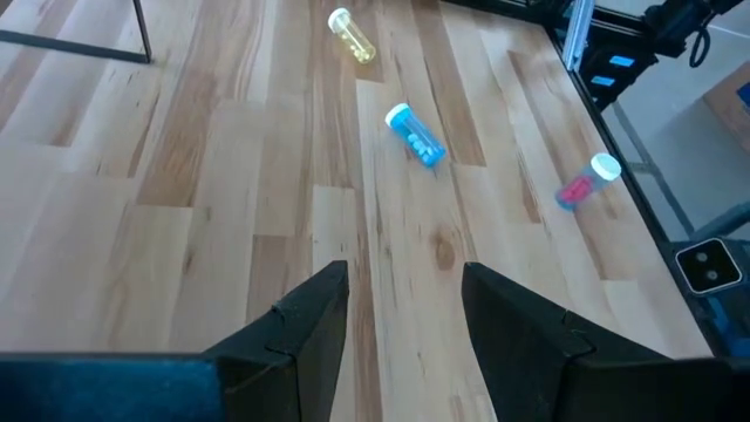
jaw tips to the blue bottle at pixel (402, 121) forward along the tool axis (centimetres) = 27.7
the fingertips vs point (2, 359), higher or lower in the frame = higher
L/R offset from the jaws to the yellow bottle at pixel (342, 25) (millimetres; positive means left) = 50
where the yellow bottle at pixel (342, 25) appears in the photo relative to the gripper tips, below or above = above
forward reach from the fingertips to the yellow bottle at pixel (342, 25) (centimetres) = 37.0
